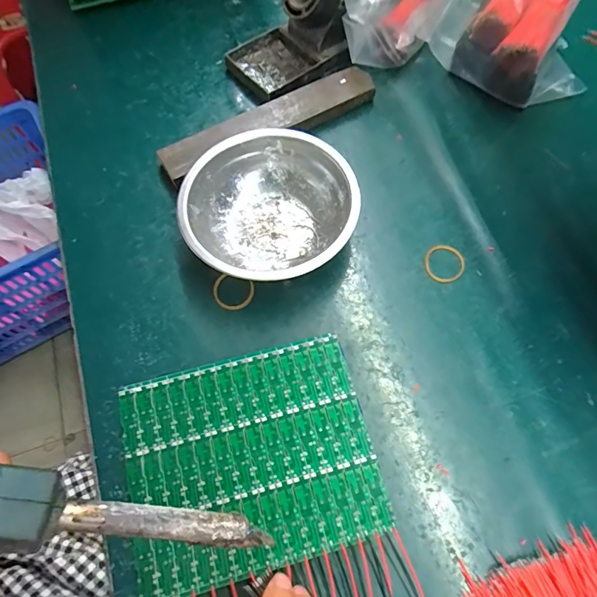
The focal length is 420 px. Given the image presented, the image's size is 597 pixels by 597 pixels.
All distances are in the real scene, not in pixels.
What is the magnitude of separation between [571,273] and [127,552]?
1.181 feet

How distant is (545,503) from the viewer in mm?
261

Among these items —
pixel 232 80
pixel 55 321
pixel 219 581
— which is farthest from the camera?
pixel 55 321

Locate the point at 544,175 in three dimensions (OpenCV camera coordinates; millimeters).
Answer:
(205, -103, 350)

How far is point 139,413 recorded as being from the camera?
0.271 m

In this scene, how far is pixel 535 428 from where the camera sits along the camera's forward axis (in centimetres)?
27.8

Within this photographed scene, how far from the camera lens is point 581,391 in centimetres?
28.6

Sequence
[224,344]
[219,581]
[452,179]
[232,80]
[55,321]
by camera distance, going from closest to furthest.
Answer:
[219,581]
[224,344]
[452,179]
[232,80]
[55,321]

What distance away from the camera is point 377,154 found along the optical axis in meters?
0.365

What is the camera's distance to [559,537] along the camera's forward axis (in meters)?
0.252

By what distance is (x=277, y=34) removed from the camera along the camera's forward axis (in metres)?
0.408

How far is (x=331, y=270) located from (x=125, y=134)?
0.730ft

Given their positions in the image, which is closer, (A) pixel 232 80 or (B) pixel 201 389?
(B) pixel 201 389

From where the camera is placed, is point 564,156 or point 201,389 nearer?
point 201,389

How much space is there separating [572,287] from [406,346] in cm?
13.5

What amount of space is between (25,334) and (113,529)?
93.8 centimetres

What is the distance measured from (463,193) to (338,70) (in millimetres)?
163

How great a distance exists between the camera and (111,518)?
17.9 cm

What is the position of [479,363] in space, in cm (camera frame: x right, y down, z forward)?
(12.8, 4.5, 29.5)

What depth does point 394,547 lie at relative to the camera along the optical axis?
25.1 cm

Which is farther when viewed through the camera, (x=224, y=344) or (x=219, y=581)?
(x=224, y=344)

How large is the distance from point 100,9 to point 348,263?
1.250 feet

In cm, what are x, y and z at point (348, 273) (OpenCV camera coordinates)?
(3.8, -1.9, 32.2)
